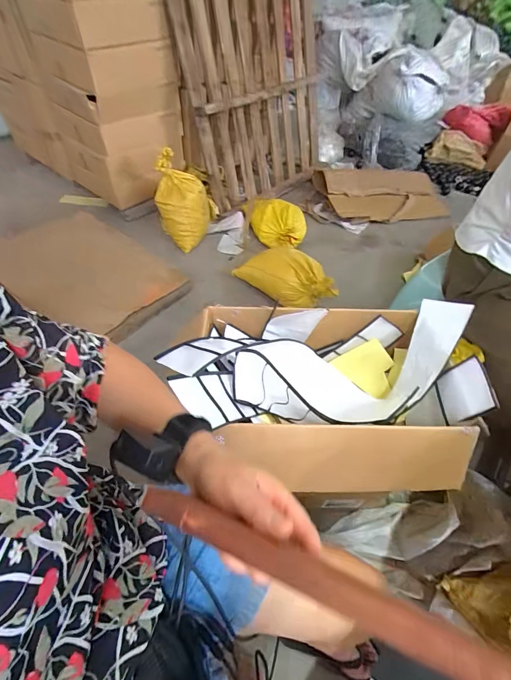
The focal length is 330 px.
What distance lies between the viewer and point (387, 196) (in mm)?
2033

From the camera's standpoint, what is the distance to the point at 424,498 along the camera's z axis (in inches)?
37.86

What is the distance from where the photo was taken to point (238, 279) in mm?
1564

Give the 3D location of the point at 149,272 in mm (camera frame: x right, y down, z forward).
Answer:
(-443, -282, 1389)

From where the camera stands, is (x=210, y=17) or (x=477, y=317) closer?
(x=477, y=317)

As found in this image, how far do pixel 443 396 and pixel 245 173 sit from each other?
2.01 metres

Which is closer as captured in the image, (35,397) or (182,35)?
(35,397)

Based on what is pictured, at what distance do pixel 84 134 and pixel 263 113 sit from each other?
3.906 ft

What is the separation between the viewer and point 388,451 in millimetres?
518

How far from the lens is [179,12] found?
1.55 m

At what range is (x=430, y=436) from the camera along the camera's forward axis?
521mm

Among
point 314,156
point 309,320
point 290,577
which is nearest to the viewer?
point 290,577

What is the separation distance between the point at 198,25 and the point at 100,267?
1.42 meters

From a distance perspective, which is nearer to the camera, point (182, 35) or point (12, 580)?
point (12, 580)

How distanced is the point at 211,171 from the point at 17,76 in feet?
3.61

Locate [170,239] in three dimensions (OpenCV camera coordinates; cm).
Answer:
(-45.4, -53.5, 177.0)

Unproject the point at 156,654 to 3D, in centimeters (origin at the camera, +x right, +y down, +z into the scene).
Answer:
(-10.1, 31.9, 33.7)

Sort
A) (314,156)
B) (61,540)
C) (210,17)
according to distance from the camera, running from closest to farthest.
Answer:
(61,540), (210,17), (314,156)

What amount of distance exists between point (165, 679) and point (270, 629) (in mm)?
160

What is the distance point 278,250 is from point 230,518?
4.497 ft

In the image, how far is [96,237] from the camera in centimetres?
150.5

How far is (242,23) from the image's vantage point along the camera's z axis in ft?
6.44

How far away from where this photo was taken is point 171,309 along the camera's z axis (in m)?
1.38
